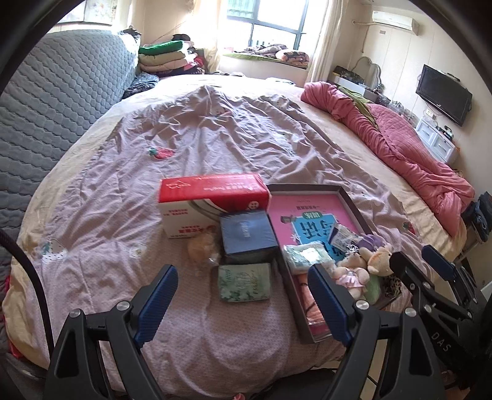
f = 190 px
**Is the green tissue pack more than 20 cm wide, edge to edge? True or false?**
false

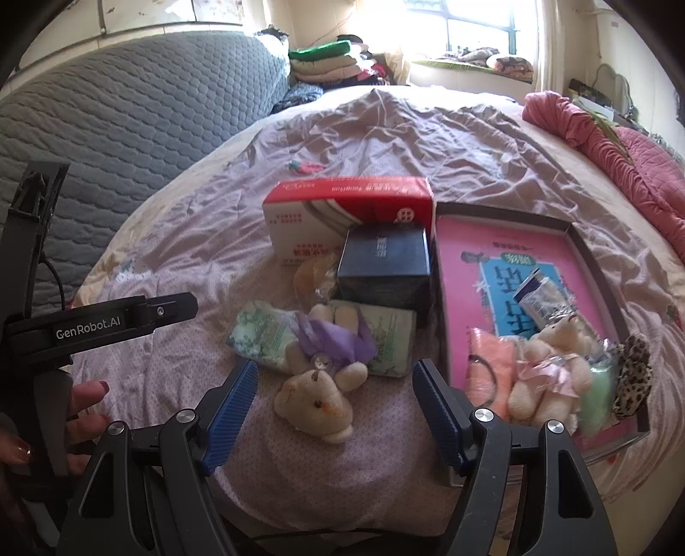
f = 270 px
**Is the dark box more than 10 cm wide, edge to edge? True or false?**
false

